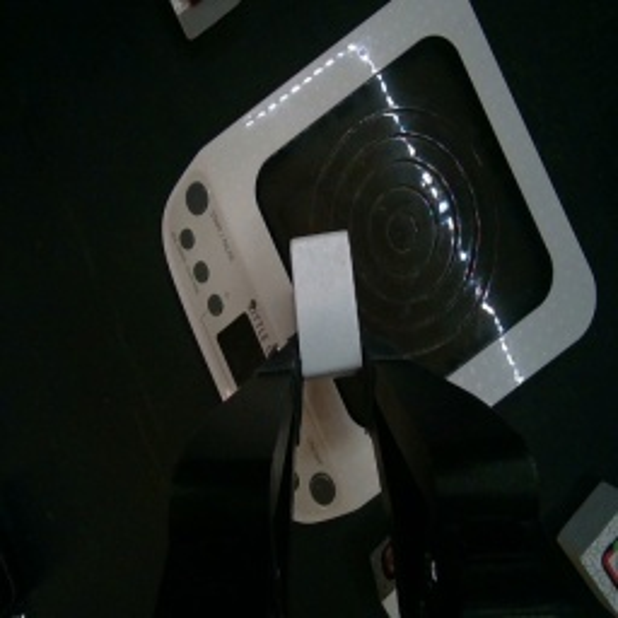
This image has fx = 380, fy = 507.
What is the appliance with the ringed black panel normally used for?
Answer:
Heating or cooking food
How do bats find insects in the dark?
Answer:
Many bats make high-pitched calls and listen for the echoes.
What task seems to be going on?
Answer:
The gripper seems to be moving a pale rectangular block over a cooktop.
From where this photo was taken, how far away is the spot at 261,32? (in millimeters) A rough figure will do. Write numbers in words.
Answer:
two hundred twelve millimetres
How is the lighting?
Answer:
The scene is dim, with a line of bright reflections on the shiny surface.
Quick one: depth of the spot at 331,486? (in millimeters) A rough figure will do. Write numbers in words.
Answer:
one hundred eighty-one millimetres
